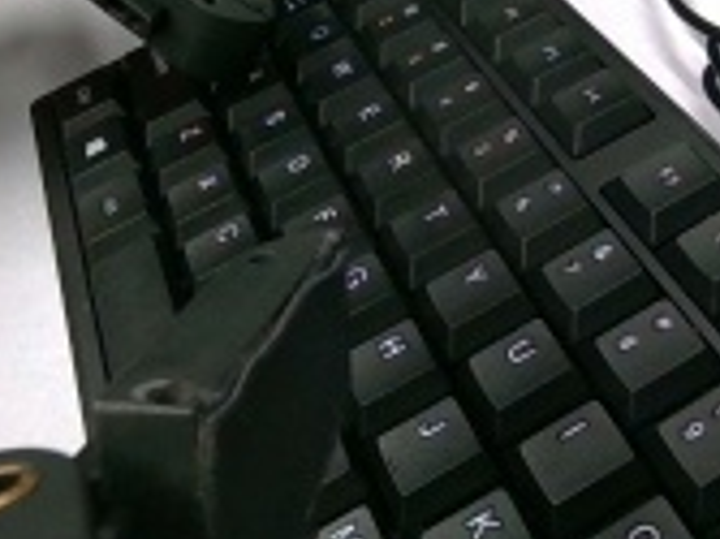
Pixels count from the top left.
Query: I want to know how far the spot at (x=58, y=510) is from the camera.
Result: The camera is 6.7 cm from the spot at (x=58, y=510).
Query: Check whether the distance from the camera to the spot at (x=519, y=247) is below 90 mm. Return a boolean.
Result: False
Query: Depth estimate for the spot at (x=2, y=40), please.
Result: 32.0 cm, roughly.
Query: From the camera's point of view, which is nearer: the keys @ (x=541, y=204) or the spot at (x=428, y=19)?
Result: That's the keys @ (x=541, y=204).
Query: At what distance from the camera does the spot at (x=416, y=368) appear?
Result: 16.0 cm from the camera.
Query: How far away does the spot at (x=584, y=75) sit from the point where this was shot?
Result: 19.3 cm from the camera.
